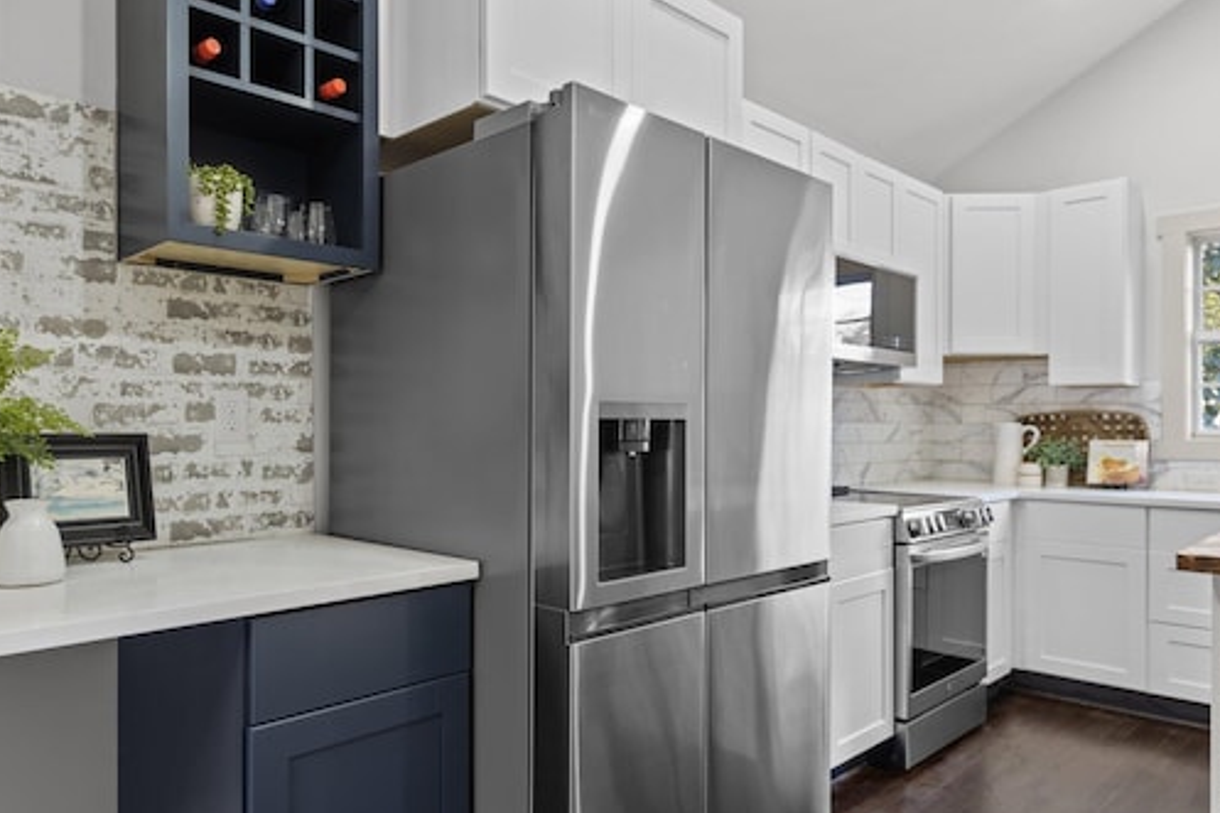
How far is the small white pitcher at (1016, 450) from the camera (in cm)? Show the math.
Opposite edges: (1014, 421), (1014, 486)
True span ≈ 33.3 cm
Span in pixels = 486 - 421 = 65 px
Focal length ≈ 880 px
Distance from the camera = focal length × true span / span in pixels = 880 × 33.3 / 65 = 450.8 cm
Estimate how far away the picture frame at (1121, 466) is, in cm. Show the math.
Opposite edges: (1086, 463), (1149, 463)
True span ≈ 30.0 cm
Span in pixels = 1149 - 1086 = 63 px
Distance from the camera = focal length × true span / span in pixels = 880 × 30.0 / 63 = 419.0 cm
